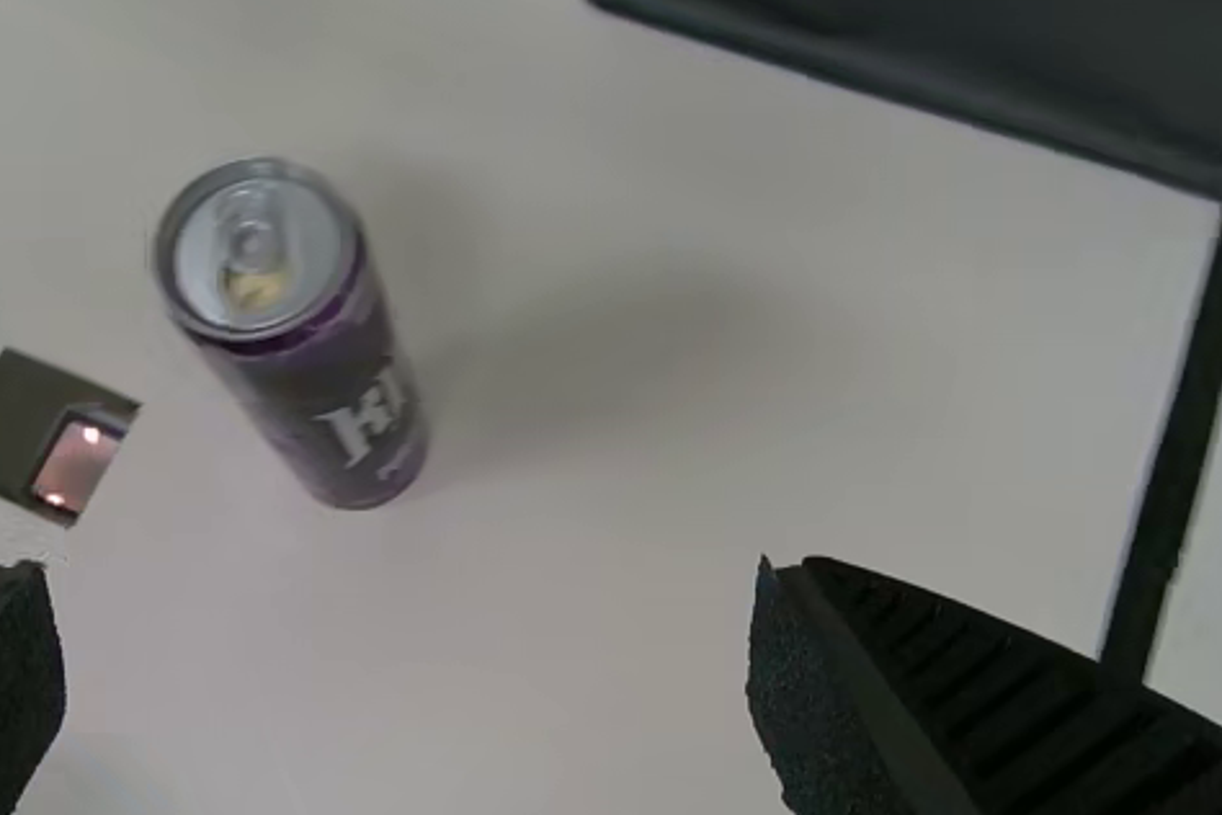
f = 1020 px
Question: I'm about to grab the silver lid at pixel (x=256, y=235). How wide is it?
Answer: 5.0 cm

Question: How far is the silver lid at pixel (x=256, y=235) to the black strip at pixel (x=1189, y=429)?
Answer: 36.1 cm

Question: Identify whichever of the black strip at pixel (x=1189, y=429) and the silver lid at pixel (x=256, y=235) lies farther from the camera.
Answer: The black strip

